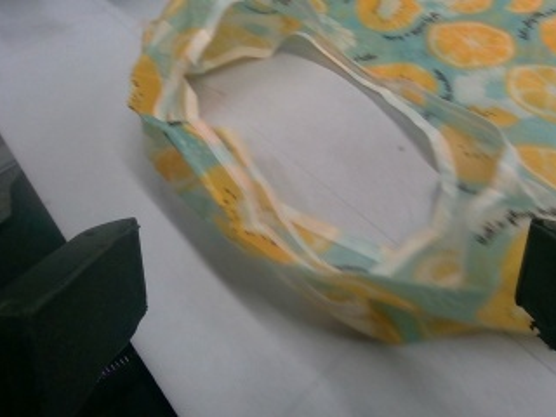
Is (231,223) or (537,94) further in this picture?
(537,94)

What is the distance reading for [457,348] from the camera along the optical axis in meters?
0.138

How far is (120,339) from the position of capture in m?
0.081

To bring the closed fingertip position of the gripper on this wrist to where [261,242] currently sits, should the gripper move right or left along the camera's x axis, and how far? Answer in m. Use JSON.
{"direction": "left", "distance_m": 0.019}

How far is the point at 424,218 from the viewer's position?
16.7 centimetres

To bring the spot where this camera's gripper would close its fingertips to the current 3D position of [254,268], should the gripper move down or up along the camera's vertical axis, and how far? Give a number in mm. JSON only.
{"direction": "down", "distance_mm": 20}

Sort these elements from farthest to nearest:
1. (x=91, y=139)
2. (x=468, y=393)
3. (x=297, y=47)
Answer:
(x=297, y=47), (x=91, y=139), (x=468, y=393)

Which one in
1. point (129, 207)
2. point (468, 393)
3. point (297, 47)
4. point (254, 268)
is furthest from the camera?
point (297, 47)

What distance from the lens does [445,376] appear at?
13.3 centimetres

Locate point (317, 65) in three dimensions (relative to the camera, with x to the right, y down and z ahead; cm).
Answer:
(2.5, -9.0, 23.5)

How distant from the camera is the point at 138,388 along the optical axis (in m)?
0.145

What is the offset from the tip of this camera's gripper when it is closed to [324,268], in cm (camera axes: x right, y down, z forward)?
(0.1, 1.3, 1.0)

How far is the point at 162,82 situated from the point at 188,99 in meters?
0.023

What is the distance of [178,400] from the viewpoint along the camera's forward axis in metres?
0.141

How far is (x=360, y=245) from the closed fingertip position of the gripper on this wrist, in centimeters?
5.5

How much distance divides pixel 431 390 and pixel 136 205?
0.155 meters

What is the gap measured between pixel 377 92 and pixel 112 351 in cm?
18.8

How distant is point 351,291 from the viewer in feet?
0.397

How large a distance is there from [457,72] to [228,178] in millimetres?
160

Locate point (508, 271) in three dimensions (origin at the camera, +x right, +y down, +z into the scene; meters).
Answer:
(0.072, 0.020, 0.115)

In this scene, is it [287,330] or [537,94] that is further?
[537,94]

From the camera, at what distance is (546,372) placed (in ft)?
0.427

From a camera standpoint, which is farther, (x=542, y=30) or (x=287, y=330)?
(x=542, y=30)

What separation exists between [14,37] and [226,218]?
272 mm

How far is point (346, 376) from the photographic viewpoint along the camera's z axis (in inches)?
5.44

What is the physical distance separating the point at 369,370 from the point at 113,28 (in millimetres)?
288

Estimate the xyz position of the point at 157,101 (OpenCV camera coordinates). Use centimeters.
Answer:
(-5.9, -5.2, 18.8)
